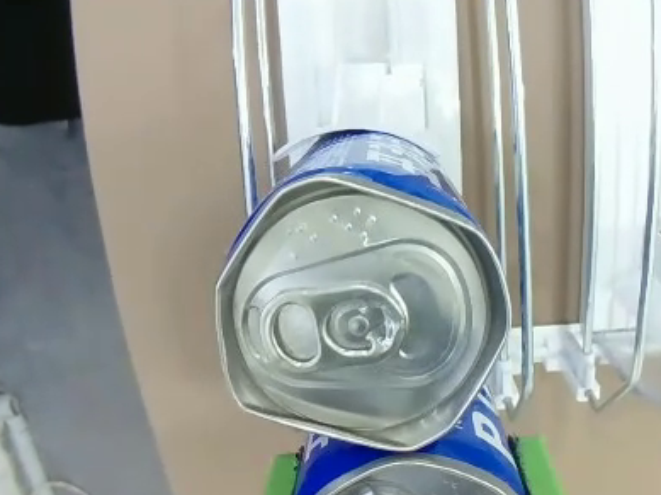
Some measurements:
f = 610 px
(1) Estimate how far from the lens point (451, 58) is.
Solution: 21.9 cm
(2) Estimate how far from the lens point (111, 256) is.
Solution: 25.5 cm
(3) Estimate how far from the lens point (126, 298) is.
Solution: 25.9 cm
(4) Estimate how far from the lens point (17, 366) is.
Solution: 134.2 cm
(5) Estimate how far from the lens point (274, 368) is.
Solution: 10.5 cm
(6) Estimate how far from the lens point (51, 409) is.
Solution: 136.2 cm
